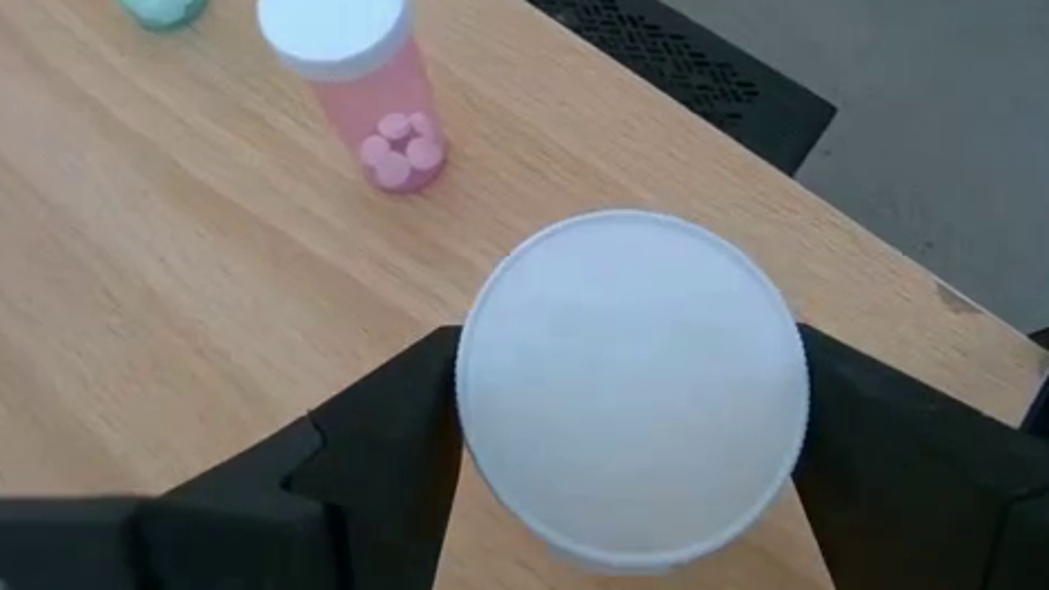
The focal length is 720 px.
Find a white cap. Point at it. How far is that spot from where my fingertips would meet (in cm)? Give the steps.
Where the fingertips would meet: pixel (627, 355), depth ≈ 10.9 cm
White cap: pixel (631, 370), depth ≈ 8.9 cm
Ahead = object depth - fingertip depth = 8.9 - 10.9 = -2.0 cm
Right of the fingertips ≈ -0.2 cm
Down from the fingertips ≈ -0.2 cm
Distance = √(ahead² + right² + down²) = √((-2.0)² + (-0.2)² + (-0.2)²) = 2.0 cm
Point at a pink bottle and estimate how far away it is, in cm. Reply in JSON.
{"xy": [335, 3], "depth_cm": 12.4}
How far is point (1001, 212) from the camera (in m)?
1.105
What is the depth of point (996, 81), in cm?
118.7
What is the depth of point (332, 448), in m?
0.066
